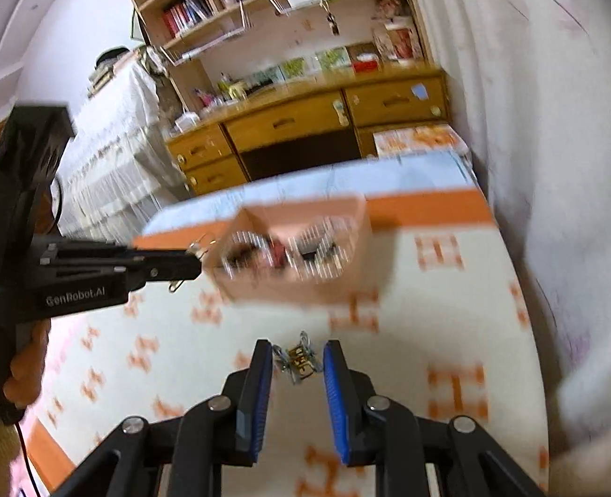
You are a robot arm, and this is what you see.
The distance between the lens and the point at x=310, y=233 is 33.8 cm.
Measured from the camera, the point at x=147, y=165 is 120.8 cm away.
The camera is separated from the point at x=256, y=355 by 10.4 cm.
